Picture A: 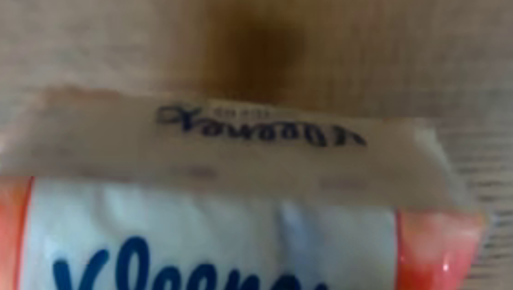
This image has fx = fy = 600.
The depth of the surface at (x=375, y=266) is 2 inches.
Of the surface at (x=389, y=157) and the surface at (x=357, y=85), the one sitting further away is the surface at (x=357, y=85).
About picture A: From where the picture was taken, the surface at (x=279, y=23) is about 4 inches away.
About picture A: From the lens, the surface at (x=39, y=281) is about 2 inches away.
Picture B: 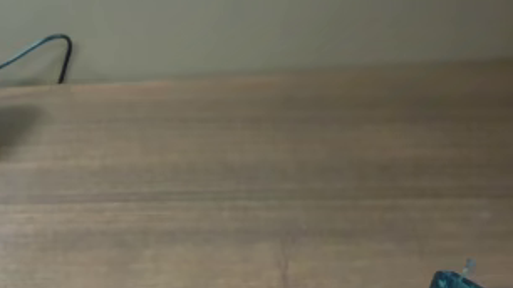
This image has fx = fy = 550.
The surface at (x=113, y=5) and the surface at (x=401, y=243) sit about 15 inches from each other.
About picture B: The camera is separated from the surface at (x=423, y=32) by 25 inches.
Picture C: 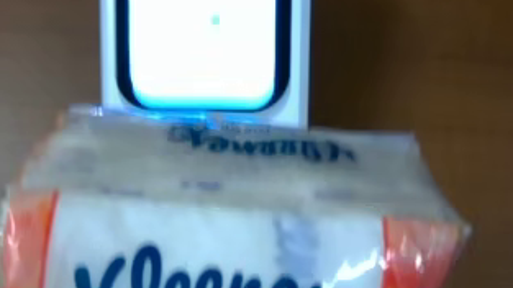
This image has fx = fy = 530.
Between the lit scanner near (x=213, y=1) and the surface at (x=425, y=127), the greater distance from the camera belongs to the surface at (x=425, y=127).
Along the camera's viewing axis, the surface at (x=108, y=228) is 2 inches out.
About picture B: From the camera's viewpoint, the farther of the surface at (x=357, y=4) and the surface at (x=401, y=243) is the surface at (x=357, y=4).
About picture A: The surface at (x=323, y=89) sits 4 inches from the camera.
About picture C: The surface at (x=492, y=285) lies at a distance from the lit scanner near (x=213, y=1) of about 7 inches.
